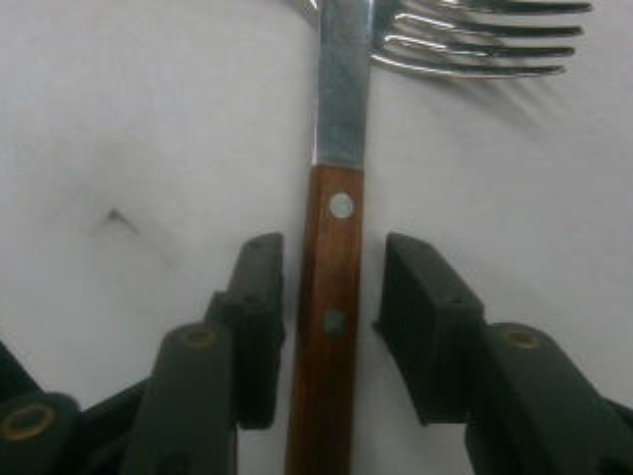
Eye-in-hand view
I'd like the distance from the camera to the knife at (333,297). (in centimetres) 9
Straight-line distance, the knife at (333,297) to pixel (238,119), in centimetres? 6
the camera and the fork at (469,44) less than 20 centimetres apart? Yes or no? yes
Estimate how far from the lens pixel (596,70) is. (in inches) 5
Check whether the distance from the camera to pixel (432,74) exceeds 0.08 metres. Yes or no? yes
